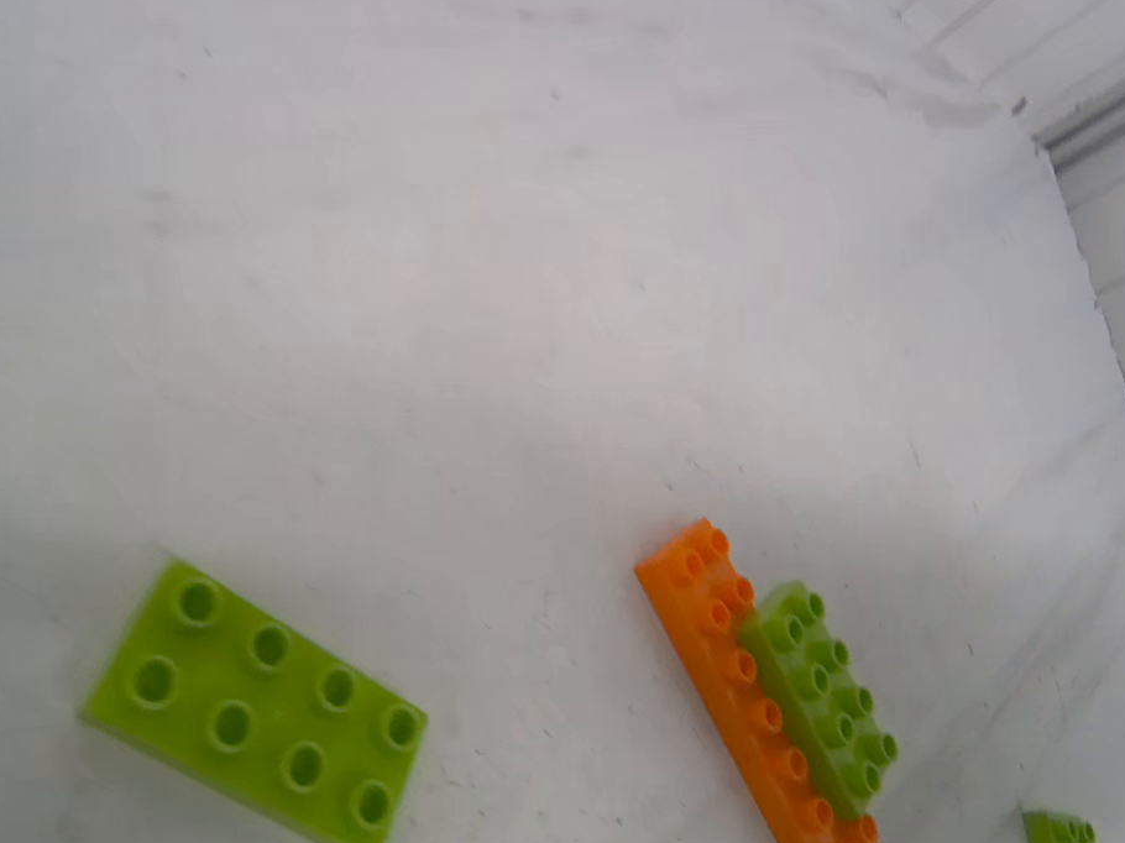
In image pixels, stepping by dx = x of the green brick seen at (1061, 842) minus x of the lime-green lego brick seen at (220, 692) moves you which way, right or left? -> Right
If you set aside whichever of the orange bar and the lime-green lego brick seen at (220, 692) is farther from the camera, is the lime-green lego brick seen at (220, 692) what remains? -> Yes
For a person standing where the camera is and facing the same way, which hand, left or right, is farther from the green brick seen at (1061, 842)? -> Left
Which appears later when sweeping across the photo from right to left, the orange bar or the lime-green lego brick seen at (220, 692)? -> The lime-green lego brick
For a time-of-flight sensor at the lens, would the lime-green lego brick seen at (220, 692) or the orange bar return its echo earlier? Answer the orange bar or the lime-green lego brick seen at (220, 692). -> The lime-green lego brick
